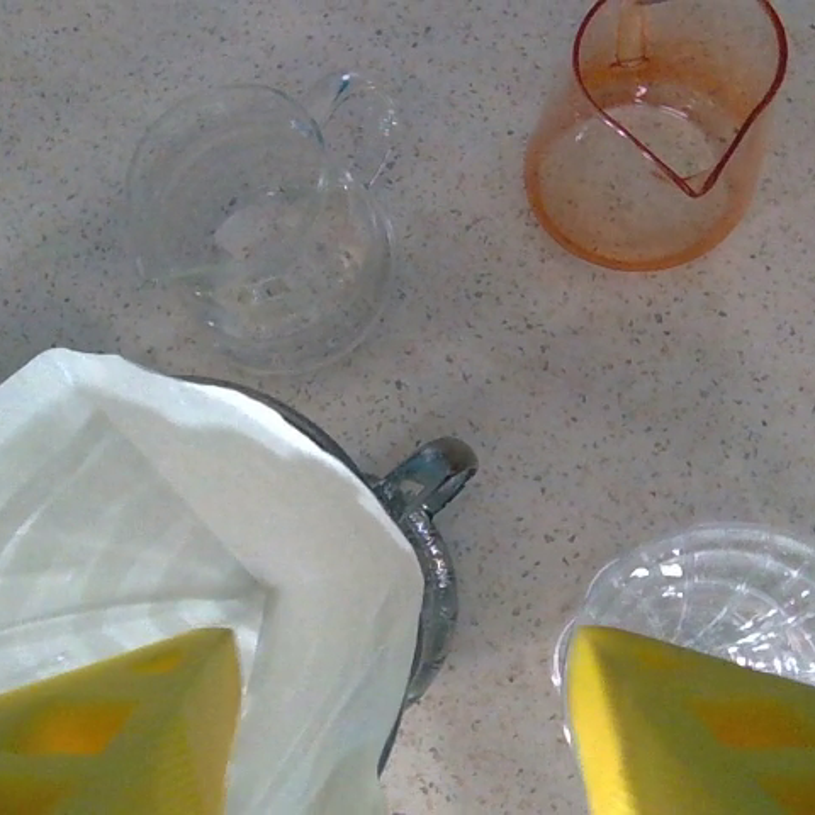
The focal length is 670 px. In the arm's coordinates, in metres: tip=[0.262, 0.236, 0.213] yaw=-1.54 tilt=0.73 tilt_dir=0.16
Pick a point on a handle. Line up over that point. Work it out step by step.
Handle: at (359, 134)
Spot straight below the gripper: (417, 649)
Gap right in the image ≈ -0.043 m
Gap up in the image ≈ 0.243 m
Image right, in the arm's axes = (cos(yaw), sin(yaw)) = (cos(-1.54), sin(-1.54)) = (0.031, -1.000)
Image up, in the arm's axes = (-sin(yaw), cos(yaw)) = (1.000, 0.031)
Move = gap right * image right + gap up * image up = -0.043 * (0.031, -1.000) + 0.243 * (1.000, 0.031) = (0.242, 0.051) m
Goal = tip + move = (0.262, 0.236) + (0.242, 0.051) = (0.504, 0.287) m
Distance to move = sqrt(0.242^2 + 0.051^2) = 0.247 m
Lined up to begin with (within 0.02 m)? 0.247 >= 0.02, so no
